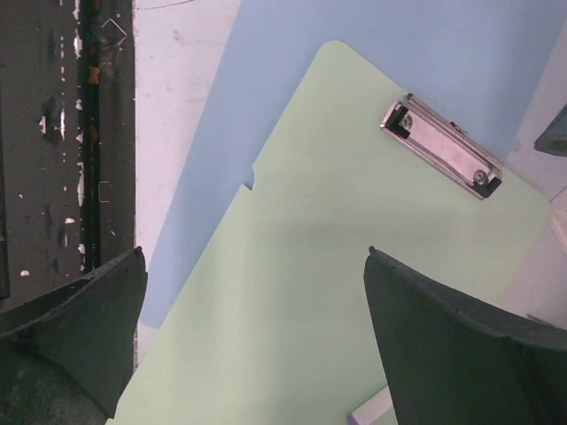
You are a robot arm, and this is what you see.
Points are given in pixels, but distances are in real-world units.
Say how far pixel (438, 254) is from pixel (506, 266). ~6.4 cm
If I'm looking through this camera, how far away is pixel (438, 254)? ~28.5 cm
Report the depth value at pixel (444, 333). ~8.8 cm
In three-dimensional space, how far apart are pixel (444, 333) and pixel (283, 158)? ~16.7 cm
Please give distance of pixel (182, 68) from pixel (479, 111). ~20.5 cm
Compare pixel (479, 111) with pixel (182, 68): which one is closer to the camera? Pixel (182, 68)
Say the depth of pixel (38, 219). ~20.2 cm
